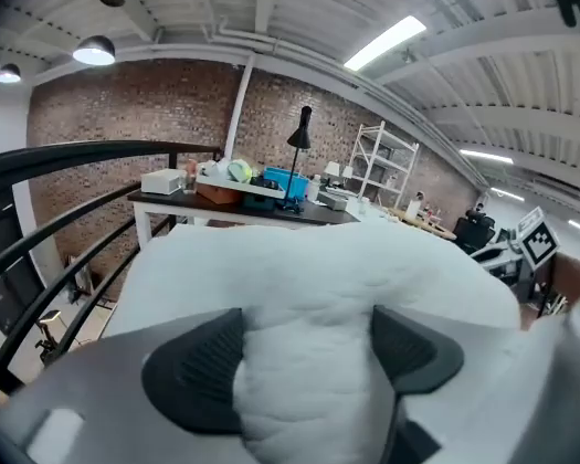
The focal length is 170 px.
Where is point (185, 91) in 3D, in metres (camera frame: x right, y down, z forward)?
(-1.709, -2.208, 1.968)

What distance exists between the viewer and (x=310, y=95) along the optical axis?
233.2 centimetres

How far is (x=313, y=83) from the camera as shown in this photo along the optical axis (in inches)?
87.42

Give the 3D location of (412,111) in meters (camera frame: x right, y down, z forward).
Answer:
(2.171, -2.207, 2.161)

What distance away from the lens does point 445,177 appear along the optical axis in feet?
11.590

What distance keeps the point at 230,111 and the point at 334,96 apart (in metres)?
1.774

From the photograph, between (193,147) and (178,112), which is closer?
(193,147)

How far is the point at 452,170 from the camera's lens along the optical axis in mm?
3480

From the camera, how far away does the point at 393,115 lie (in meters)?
2.601

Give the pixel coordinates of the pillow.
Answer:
(309, 280)

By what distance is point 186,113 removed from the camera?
6.991 ft

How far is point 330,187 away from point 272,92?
1831mm

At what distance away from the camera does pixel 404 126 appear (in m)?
2.726

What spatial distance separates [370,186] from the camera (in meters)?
3.255

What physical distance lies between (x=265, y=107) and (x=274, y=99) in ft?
0.638

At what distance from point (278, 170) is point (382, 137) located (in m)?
2.294

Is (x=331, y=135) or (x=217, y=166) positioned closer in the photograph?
(x=217, y=166)

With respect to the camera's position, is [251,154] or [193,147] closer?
[193,147]
